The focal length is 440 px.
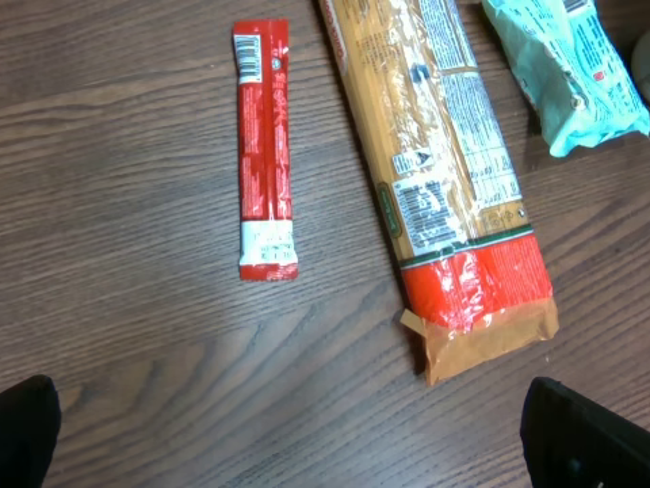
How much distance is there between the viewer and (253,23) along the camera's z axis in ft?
0.86

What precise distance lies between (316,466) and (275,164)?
0.17 metres

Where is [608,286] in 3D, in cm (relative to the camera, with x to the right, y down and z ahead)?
(18.8, 2.8, 30.8)

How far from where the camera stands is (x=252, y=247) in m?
0.25

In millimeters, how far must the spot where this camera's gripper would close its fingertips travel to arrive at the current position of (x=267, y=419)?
165

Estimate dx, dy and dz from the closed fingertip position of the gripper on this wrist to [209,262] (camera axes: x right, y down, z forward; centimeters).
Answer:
(-5.7, -2.4, 15.2)

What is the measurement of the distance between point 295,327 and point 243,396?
0.159 ft

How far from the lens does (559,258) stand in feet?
0.99

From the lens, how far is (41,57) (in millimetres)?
237

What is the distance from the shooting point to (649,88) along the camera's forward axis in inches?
12.79

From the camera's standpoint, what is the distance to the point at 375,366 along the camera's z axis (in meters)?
0.26

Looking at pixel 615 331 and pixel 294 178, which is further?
pixel 615 331

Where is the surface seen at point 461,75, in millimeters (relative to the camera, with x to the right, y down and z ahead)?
(78, -97, 261)

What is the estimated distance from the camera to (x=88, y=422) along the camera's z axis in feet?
0.73

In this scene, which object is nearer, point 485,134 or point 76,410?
point 76,410

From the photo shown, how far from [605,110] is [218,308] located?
0.27 meters

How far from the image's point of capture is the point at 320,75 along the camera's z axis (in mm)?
276

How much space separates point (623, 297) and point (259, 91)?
27.4 centimetres

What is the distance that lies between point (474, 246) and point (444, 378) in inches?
3.28

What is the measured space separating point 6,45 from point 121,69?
0.07m

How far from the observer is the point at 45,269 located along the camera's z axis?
0.736 feet

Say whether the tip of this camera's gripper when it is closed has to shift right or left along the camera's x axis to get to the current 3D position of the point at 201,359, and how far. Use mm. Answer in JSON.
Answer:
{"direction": "left", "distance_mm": 59}

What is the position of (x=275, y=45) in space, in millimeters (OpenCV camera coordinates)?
(-30, -119, 262)

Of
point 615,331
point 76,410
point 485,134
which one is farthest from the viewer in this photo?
point 615,331

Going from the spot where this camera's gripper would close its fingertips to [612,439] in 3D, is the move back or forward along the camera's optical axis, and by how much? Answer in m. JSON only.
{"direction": "back", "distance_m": 0.025}

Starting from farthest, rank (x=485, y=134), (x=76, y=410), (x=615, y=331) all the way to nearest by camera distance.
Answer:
1. (x=615, y=331)
2. (x=485, y=134)
3. (x=76, y=410)
